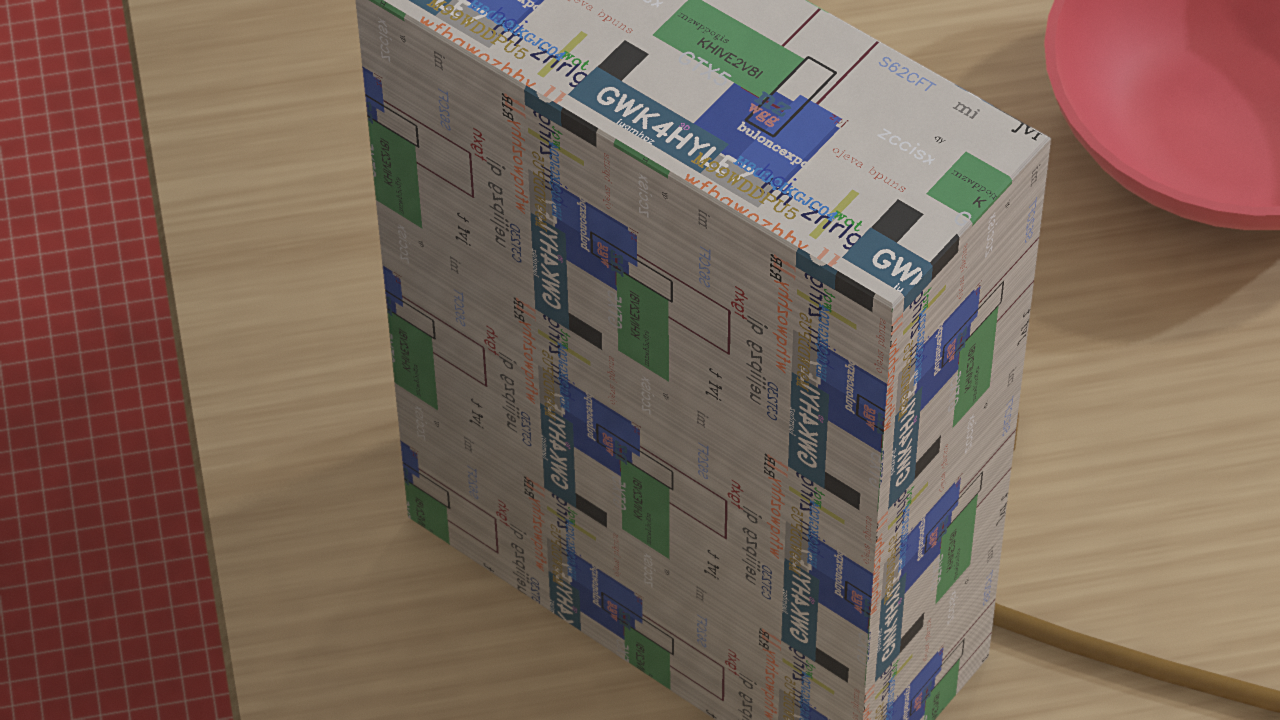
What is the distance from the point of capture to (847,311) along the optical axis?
833 mm

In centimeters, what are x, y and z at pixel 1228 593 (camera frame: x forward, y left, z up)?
(103.3, -15.8, -6.3)

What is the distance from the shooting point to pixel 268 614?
1032mm

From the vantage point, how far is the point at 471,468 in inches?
39.51

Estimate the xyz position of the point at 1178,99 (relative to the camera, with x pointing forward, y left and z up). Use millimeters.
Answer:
(1131, -159, 77)

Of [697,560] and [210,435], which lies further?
[210,435]

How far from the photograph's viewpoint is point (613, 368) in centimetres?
91.8

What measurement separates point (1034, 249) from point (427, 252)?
0.155 m

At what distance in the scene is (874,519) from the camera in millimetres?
886

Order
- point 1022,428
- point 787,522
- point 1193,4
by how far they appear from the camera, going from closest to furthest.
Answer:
point 787,522, point 1022,428, point 1193,4

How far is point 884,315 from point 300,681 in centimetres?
25.9

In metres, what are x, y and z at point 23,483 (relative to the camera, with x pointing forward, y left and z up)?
(1.878, 0.301, -0.060)

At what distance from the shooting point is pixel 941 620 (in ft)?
3.176

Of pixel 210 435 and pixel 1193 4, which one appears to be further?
pixel 1193 4

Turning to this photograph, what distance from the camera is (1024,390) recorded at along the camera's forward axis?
3.523 feet

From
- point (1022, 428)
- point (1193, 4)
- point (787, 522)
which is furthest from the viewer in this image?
point (1193, 4)

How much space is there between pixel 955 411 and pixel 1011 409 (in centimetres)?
3.8

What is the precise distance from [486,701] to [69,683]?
829mm

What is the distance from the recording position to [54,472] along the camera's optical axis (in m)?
1.882

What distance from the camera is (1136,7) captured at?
113.9 centimetres

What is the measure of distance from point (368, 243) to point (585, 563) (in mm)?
153

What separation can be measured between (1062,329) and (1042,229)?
0.119 ft
